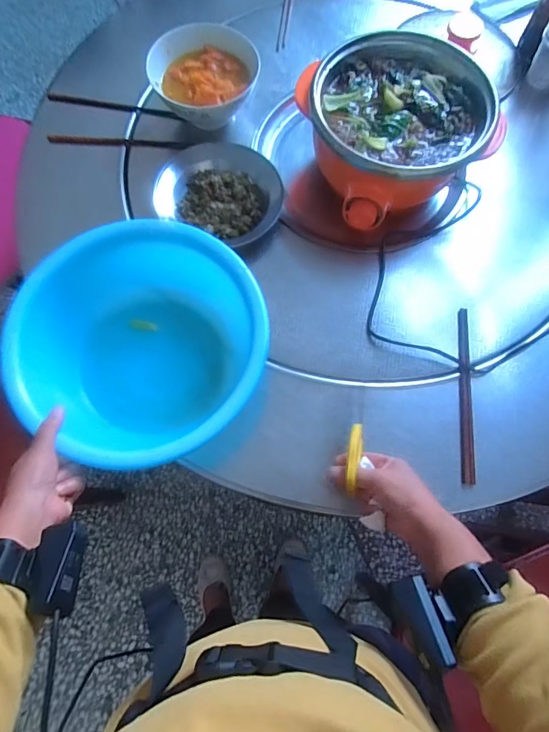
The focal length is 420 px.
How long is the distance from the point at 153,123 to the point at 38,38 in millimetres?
1531

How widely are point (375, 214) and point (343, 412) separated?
0.955 feet

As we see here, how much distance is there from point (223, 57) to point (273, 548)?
113.9 centimetres

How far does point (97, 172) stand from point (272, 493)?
0.575 metres

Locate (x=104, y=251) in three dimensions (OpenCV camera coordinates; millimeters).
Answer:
(-217, -146, 536)

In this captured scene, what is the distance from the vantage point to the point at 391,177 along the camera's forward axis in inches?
23.88

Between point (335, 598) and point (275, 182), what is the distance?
105.7cm

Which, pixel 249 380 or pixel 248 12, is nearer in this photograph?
pixel 249 380

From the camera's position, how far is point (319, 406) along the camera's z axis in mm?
577

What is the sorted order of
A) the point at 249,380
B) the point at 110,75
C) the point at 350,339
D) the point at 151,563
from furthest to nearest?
the point at 151,563 > the point at 110,75 > the point at 350,339 > the point at 249,380

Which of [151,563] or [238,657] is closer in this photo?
[238,657]

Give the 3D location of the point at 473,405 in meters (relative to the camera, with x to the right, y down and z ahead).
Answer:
(0.270, 0.054, 0.571)

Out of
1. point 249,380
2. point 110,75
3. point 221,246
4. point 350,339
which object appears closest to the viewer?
point 249,380

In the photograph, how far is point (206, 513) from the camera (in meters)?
1.214

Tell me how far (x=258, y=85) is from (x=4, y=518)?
2.526ft

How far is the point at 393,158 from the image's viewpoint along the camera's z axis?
0.594 m

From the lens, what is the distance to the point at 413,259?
25.87 inches

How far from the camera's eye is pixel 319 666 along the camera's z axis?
0.300 metres

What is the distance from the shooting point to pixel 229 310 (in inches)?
22.11

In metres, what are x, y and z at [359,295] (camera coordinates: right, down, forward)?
(0.127, -0.105, 0.627)

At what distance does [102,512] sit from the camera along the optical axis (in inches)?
47.37

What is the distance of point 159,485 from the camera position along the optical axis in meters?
1.238

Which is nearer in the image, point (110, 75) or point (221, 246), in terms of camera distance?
point (221, 246)
